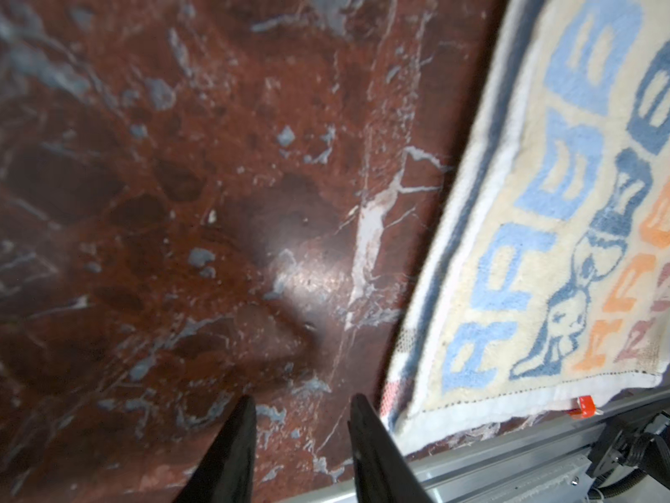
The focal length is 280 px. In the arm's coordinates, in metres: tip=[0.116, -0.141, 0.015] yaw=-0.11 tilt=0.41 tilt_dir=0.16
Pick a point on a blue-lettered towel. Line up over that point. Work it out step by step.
Blue-lettered towel: at (565, 260)
Where the gripper would land: (288, 388)
Error right in the picture ~ 0.136 m
Error up in the picture ~ 0.030 m
Picture right, in the arm's axes = (cos(yaw), sin(yaw)) = (cos(-0.11), sin(-0.11)) = (0.994, -0.110)
Picture up, in the arm's axes = (-sin(yaw), cos(yaw)) = (0.110, 0.994)
Move = error right * picture right + error up * picture up = 0.136 * (0.994, -0.110) + 0.030 * (0.110, 0.994) = (0.138, 0.015) m
Goal = tip + move = (0.116, -0.141) + (0.138, 0.015) = (0.254, -0.126) m
Distance to move = sqrt(0.138**2 + 0.015**2) = 0.139 m
Lined up to begin with (within 0.02 m)? 0.139 >= 0.02, so no
